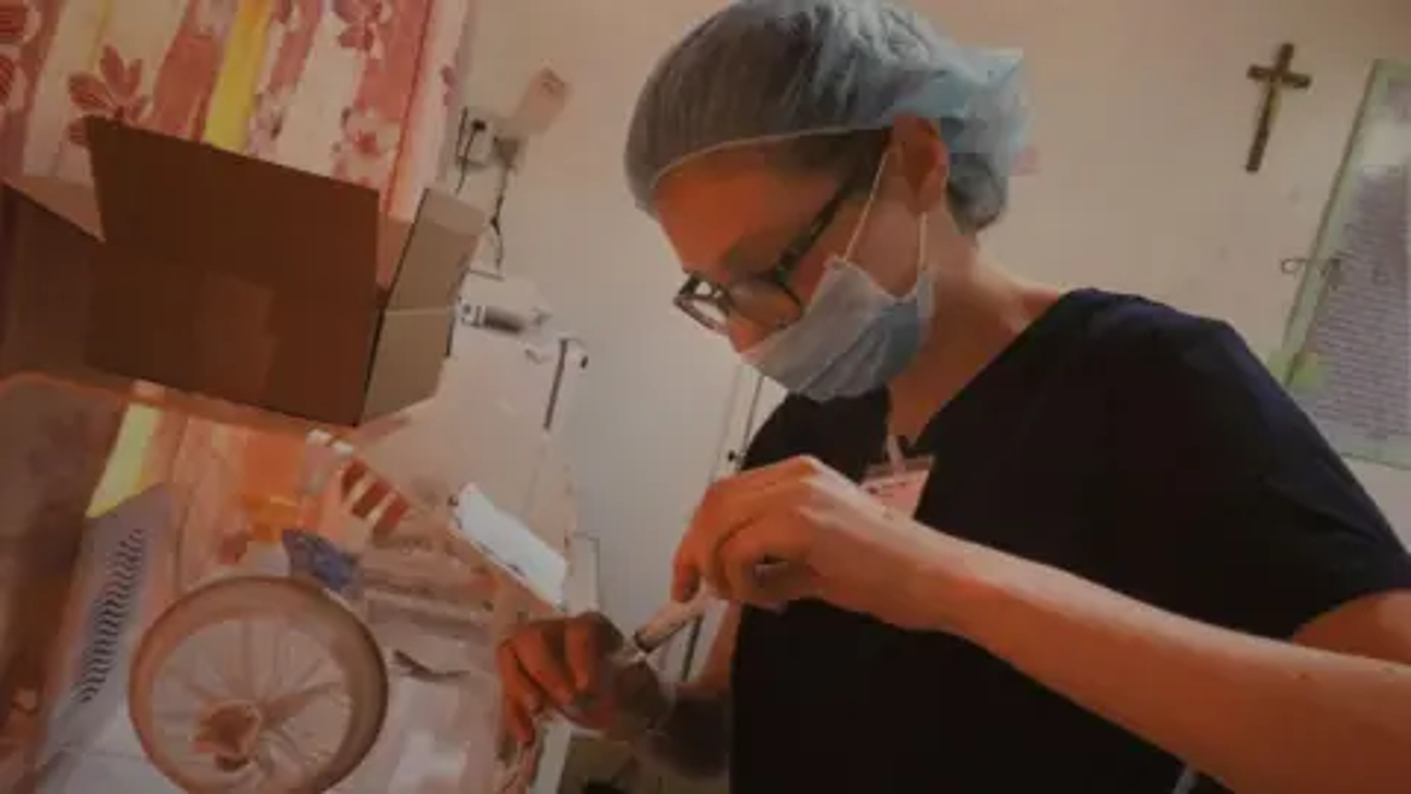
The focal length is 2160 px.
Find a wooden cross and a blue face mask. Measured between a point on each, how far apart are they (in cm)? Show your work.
Wooden cross: pixel (1274, 98), depth ≈ 286.7 cm
Blue face mask: pixel (851, 330), depth ≈ 125.5 cm
Difference in the image plane ≈ 75.8 cm
Depth difference = 286.7 − 125.5 = 161.2 cm
Total distance = √(difference in the image plane² + depth difference²) = √(75.8² + 161.2²) = 178.1 cm
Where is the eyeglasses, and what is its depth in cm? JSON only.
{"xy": [759, 286], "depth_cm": 126.1}
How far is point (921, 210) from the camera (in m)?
1.256
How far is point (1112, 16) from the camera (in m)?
2.872
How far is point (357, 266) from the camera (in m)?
1.123
